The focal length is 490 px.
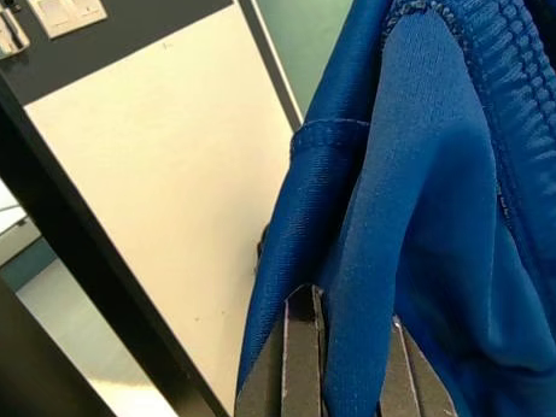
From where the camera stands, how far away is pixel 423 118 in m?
0.085

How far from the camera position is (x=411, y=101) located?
87mm

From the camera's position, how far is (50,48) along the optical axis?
840mm

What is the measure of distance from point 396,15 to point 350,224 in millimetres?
47

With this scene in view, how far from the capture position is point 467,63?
0.315 feet

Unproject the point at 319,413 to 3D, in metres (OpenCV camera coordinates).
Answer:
(0.006, 0.029, 0.068)

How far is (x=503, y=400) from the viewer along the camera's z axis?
11.0 centimetres

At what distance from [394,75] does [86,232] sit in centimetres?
88.5

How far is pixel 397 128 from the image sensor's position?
85mm

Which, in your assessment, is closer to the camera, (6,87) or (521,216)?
(521,216)

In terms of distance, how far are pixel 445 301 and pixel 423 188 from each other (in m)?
0.029

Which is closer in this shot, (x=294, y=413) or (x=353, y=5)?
(x=294, y=413)

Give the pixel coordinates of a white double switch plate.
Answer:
(70,5)

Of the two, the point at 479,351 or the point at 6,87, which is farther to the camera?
the point at 6,87

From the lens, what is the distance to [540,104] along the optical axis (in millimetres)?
98

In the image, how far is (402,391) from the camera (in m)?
0.071

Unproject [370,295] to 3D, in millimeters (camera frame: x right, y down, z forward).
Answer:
(14, 13, 74)

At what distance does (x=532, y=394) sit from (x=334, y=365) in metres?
0.062
